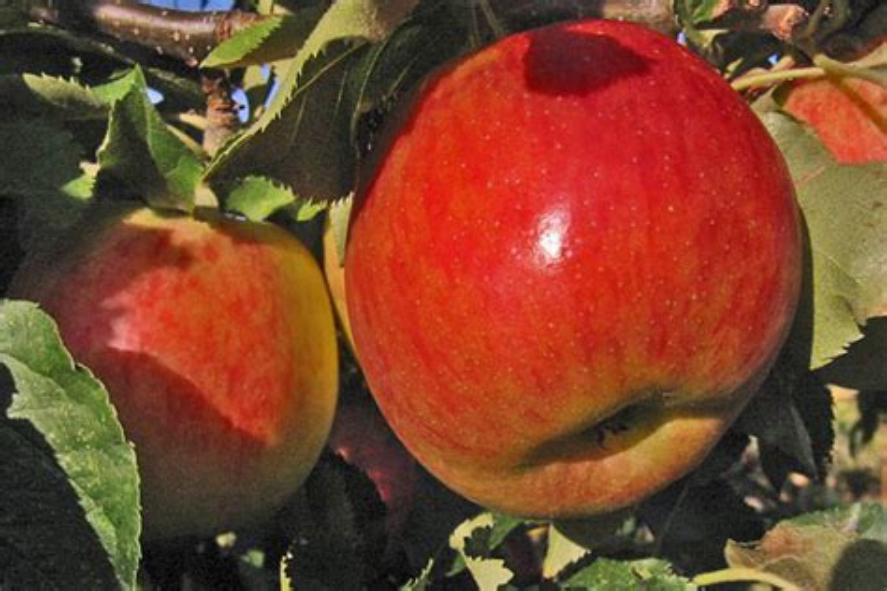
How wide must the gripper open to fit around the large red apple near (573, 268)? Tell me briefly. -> Best guess: 8 cm.
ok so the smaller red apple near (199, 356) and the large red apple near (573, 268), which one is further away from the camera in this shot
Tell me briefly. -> The smaller red apple, by depth.
